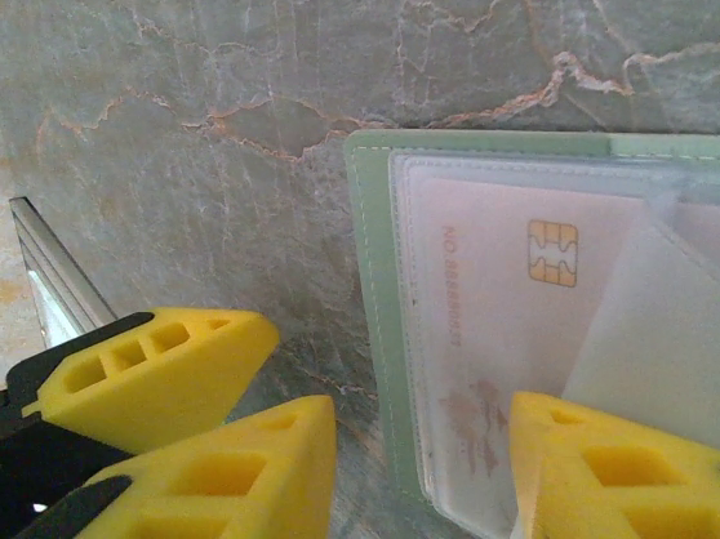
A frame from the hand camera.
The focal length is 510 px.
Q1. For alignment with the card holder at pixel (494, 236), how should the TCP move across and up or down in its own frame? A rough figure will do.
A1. It's 14mm to the right and 30mm up in the gripper's frame.

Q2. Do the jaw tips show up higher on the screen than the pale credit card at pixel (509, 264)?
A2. No.

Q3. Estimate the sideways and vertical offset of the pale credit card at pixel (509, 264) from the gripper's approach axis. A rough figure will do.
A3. Shift 16mm to the right and 26mm up.

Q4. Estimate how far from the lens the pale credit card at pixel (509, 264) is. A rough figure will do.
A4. It's roughly 92mm from the lens.

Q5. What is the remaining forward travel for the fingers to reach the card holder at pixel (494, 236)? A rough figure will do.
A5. 13mm along the approach axis.

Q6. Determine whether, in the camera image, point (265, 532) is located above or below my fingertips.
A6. Point (265, 532) appears below the fingertips in the camera image.

